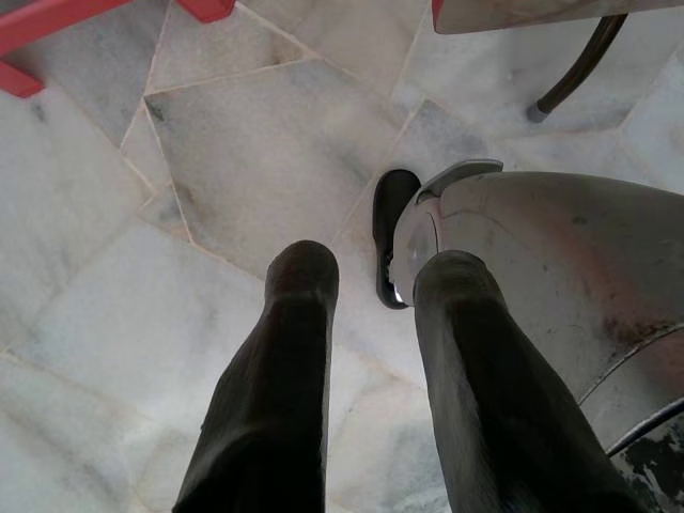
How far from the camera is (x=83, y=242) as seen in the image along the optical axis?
631 millimetres

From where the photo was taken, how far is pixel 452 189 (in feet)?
0.716

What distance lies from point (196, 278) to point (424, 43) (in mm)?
461

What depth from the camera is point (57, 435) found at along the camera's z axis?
0.685 metres

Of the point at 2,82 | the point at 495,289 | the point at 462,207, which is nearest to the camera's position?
the point at 495,289

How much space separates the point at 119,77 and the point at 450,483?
26.04 inches

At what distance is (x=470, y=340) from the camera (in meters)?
0.069

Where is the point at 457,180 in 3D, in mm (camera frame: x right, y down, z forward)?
(63, -40, 240)

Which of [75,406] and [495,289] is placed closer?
[495,289]

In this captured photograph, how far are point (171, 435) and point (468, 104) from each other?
0.675 metres

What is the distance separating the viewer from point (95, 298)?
0.649 meters

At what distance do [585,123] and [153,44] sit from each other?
23.44 inches

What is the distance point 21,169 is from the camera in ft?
1.989

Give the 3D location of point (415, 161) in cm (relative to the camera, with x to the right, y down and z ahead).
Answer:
(9.8, -12.8, 60.9)

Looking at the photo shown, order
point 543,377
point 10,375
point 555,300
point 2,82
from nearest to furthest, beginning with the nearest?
point 543,377
point 555,300
point 2,82
point 10,375

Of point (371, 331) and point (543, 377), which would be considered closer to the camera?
point (543, 377)

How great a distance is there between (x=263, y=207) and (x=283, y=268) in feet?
1.770

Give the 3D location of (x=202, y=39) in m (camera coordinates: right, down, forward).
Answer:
(-0.190, -0.284, 0.573)

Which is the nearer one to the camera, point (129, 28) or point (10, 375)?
point (129, 28)

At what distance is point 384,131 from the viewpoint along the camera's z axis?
1.967 ft

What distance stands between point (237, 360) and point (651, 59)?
0.707 m

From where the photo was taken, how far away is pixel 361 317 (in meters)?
0.660

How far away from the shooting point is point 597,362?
3.98 inches
